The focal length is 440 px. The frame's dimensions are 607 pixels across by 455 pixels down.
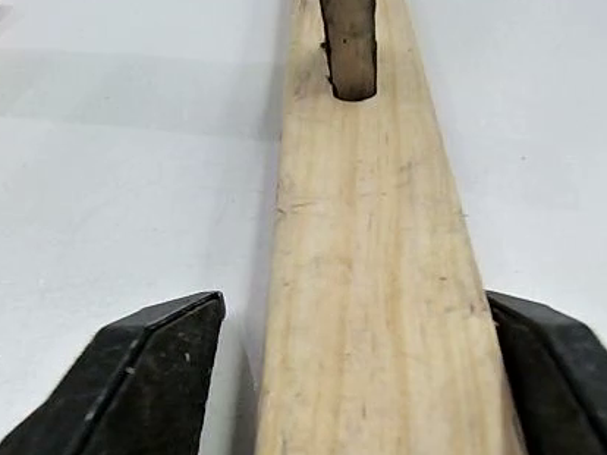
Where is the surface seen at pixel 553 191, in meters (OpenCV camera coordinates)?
(0.068, -0.010, 0.117)

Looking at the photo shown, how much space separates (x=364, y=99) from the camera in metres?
0.116

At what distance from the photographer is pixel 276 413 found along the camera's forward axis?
0.066 m

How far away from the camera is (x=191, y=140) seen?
13.9cm

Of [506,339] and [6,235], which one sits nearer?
[506,339]

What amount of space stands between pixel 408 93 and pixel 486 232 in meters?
0.041

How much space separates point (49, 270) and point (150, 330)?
2.03 inches

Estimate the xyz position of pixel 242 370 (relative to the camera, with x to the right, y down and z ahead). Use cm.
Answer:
(-1.3, 3.0, 9.2)

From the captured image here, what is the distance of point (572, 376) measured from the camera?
0.058m

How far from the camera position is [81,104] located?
15.3cm

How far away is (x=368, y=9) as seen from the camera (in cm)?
10.5

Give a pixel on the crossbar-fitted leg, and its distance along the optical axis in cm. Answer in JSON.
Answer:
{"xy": [368, 222], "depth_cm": 9.1}

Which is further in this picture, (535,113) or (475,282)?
(535,113)

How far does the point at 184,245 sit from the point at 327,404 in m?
0.062

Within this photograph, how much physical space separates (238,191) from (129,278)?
35 mm

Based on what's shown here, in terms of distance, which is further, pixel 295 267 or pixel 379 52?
pixel 379 52

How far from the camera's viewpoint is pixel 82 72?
165 mm

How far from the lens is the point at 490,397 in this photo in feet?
0.211
